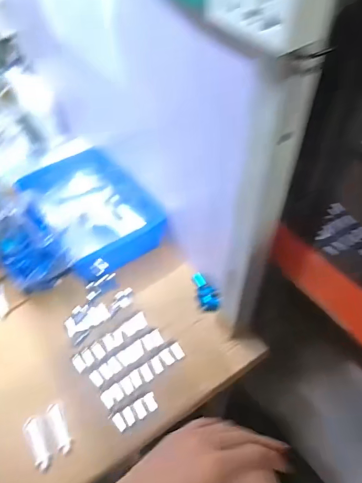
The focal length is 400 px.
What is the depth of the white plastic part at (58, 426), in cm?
63.5
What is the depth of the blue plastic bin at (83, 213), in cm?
89.3
